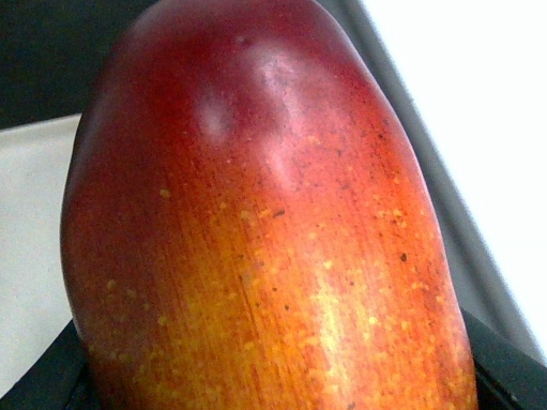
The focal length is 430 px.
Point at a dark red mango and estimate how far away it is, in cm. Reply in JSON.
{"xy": [262, 224], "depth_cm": 5.9}
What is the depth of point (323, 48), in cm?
7.0
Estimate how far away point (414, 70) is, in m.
0.181
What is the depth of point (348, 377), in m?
0.057
